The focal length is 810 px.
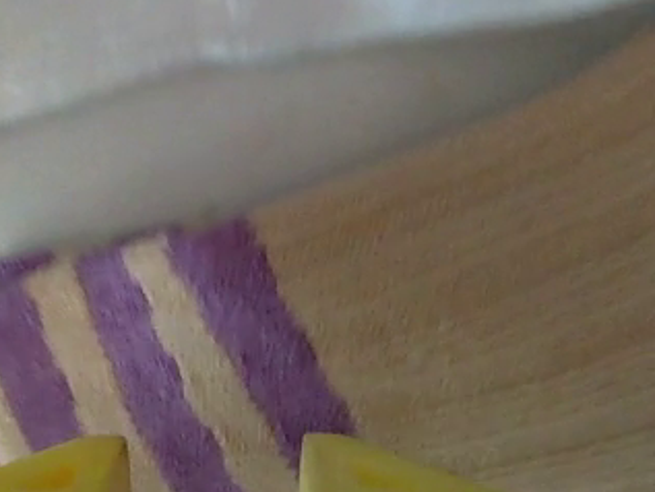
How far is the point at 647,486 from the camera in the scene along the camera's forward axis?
0.389 feet

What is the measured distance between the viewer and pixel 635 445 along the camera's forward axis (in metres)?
0.118

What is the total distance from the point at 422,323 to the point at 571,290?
0.020 metres

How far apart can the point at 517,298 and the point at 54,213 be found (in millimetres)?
74

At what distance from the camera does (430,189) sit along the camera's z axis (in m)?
0.115

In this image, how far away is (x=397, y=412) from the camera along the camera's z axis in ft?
0.393

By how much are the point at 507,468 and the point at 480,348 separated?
0.018 metres

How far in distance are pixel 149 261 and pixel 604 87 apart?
0.219ft

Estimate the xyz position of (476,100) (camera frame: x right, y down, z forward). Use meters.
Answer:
(0.021, -0.021, 0.118)

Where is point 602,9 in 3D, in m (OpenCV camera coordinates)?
(0.036, -0.032, 0.113)

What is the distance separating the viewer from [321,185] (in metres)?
0.124

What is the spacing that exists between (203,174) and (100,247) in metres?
0.022

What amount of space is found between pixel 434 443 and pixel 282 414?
0.022m

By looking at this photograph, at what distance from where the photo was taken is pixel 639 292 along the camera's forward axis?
11.3cm

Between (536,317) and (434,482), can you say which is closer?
(434,482)

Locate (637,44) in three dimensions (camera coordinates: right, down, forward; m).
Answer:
(0.040, -0.026, 0.110)

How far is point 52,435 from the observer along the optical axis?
0.414 feet

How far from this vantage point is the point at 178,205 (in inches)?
5.07

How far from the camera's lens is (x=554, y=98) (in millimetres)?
111

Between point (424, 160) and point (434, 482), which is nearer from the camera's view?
point (434, 482)
